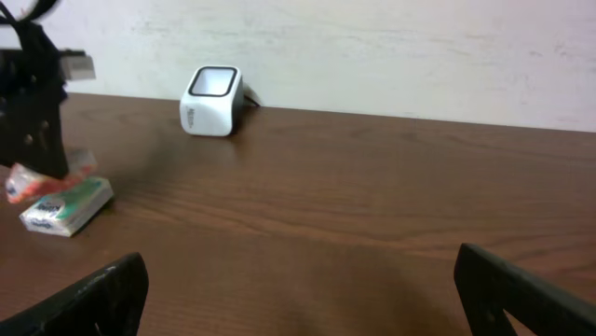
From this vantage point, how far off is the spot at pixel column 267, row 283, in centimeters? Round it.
27 cm
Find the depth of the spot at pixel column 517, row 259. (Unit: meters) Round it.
0.30 m
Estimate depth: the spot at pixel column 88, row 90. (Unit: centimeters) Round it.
67 cm
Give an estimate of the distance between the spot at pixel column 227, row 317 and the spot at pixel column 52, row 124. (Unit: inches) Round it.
9 in
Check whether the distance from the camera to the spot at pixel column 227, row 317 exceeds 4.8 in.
yes
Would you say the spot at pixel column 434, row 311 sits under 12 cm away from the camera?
no
